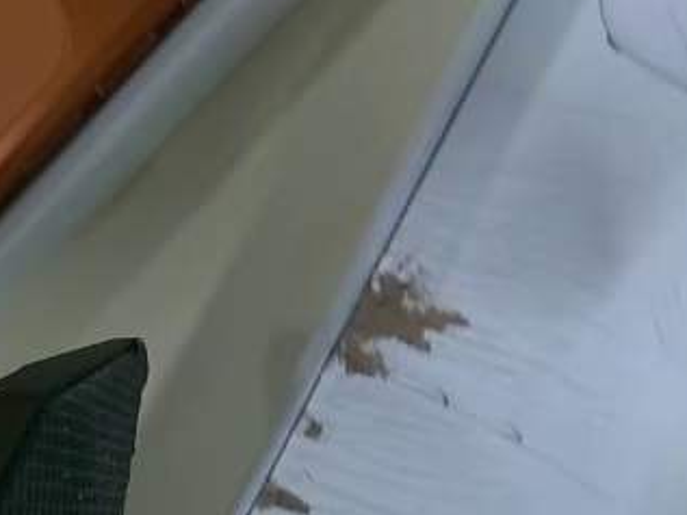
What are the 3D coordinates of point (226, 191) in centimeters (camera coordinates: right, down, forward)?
(-1.9, -1.1, 13.9)

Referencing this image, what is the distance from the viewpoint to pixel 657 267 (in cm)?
13.5

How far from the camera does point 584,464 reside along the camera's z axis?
136 millimetres

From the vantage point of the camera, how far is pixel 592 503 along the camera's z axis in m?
0.14

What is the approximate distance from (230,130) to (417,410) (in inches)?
2.12

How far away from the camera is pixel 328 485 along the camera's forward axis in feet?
0.44

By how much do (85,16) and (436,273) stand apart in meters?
0.06

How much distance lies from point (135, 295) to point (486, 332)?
5.7cm

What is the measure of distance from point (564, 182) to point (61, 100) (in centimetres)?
7.5

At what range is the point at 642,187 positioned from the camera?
0.13 m

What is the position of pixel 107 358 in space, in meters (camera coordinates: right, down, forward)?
(-0.025, 0.011, 0.091)

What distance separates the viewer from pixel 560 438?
136mm

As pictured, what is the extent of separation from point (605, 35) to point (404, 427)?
0.227 ft

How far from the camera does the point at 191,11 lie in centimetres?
10.7

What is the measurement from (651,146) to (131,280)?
0.279ft

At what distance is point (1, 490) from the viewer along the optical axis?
0.07 meters

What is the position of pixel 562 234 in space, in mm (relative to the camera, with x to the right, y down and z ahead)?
(34, -4, 134)

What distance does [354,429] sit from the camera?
135 millimetres
